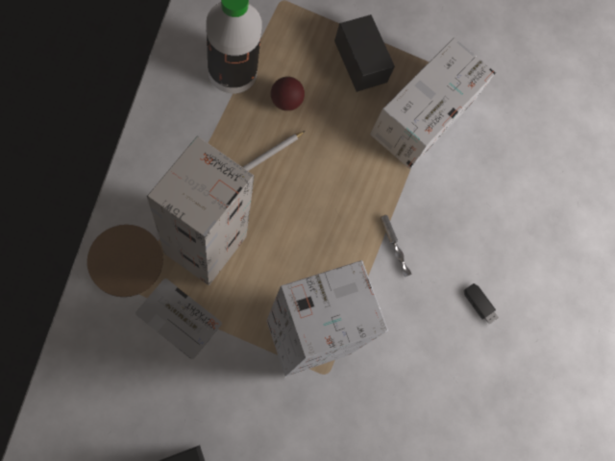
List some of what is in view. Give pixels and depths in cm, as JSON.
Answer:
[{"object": "bottle", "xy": [233, 45], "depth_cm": 78.4}, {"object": "box", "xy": [324, 318], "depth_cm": 62.1}]

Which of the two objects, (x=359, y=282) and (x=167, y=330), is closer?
(x=359, y=282)

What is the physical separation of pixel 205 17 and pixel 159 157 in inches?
8.08

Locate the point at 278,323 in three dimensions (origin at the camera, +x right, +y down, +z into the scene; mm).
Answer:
(-30, 95, 718)

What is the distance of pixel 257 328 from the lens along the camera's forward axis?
81.1cm

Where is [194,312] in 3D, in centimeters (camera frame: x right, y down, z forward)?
(-13.0, 9.5, 80.6)

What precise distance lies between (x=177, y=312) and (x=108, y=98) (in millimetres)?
1178

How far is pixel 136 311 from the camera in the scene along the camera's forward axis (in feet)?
2.62

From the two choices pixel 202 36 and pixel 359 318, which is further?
pixel 202 36

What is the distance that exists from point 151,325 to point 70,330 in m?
0.09

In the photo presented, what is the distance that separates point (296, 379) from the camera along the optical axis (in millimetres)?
800

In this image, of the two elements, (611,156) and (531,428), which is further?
(611,156)

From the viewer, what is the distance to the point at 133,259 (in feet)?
2.66

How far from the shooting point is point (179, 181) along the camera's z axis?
63.0 centimetres

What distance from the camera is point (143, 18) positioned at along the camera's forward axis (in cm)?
190.8

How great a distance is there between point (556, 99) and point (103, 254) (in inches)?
24.43

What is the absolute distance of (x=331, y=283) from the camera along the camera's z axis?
63.1 cm

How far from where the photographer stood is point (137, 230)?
2.697 feet
